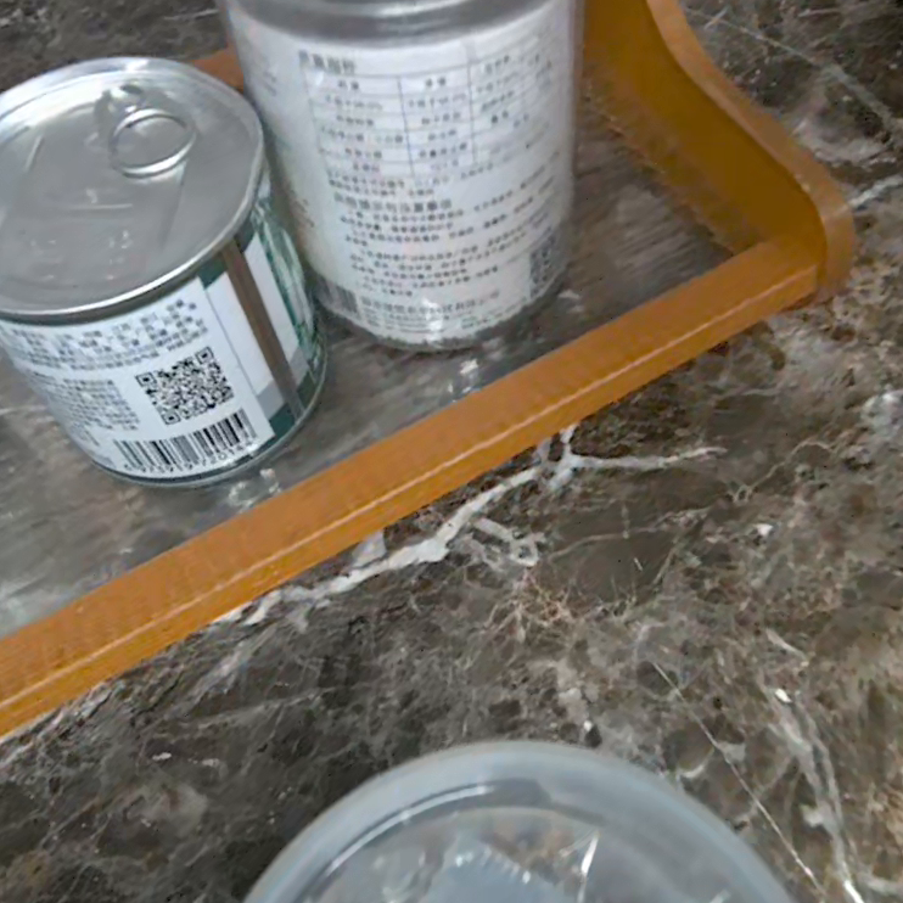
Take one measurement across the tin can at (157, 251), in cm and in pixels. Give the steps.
Physical size ≈ 6.9 cm
Opposite edges: (20, 372), (264, 158)
Size in pixels = √((264 - 20)² + (372 - 158)²) = 325 px
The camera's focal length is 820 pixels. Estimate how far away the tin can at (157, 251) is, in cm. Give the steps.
Depth = focal length × physical size / size in pixels = 820 × 6.9 / 325 = 17.4 cm
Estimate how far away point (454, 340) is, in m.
0.233
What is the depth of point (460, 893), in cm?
8.8
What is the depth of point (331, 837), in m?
0.088
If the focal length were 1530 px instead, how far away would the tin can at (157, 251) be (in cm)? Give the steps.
Depth = focal length × physical size / size in pixels = 1530 × 6.9 / 325 = 32.5 cm
